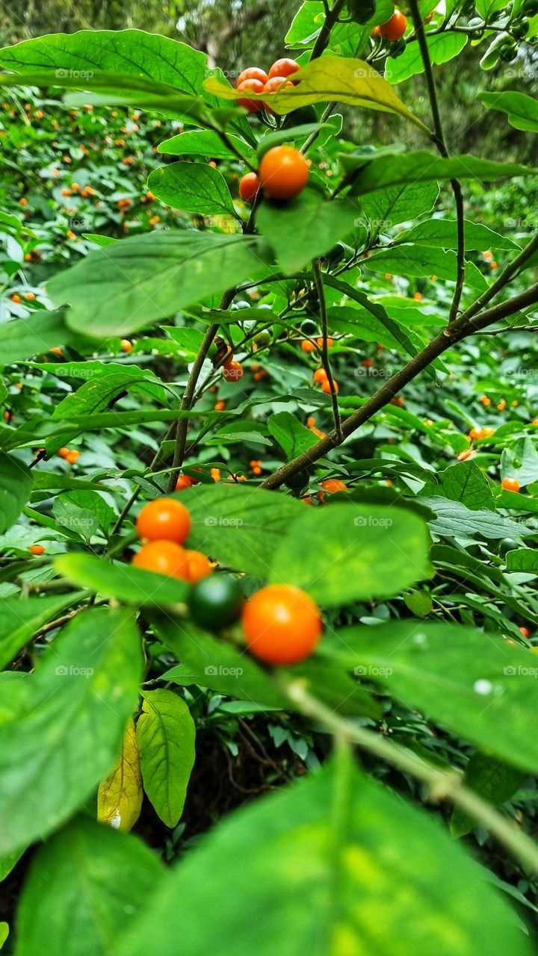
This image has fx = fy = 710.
How far away does the green leaf at column 153, row 277 sit from the point where this was shot?
(A) 16.4 cm
(B) 33.3 cm
Answer: A
Is it the ripe orange fruit at column 282, row 624 or the yellowing leaf at column 330, row 89 that's closer to the camera?
(A) the yellowing leaf
(B) the ripe orange fruit
Answer: B
Please tell me the depth of the spot at pixel column 288, row 618 as seen from the camera.
(A) 7.6 cm
(B) 12.4 cm
(C) 4.7 cm
Answer: B
how much farther is the spot at pixel column 166, row 181 compared to the spot at pixel column 121, row 678
(A) 11.8 cm
(B) 5.8 cm
Answer: A
How far from the camera would you say the spot at pixel column 178, row 69 is?
(A) 46.2 cm
(B) 5.4 cm
(C) 11.0 cm
(D) 22.5 cm
Answer: D
